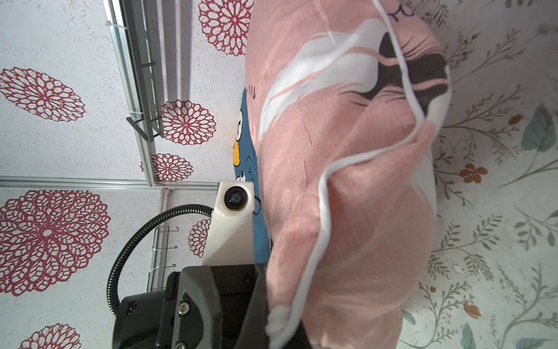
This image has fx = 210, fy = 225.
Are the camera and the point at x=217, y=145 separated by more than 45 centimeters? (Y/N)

Y

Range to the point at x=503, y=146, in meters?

Maybe 0.180 meters.

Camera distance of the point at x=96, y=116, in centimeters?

Its depth is about 63.3 centimeters.

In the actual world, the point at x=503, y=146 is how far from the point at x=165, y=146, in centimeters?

About 90.1 centimeters.

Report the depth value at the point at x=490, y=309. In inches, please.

About 7.3 inches from the camera.

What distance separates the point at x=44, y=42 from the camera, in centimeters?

About 45.3 centimeters from the camera.

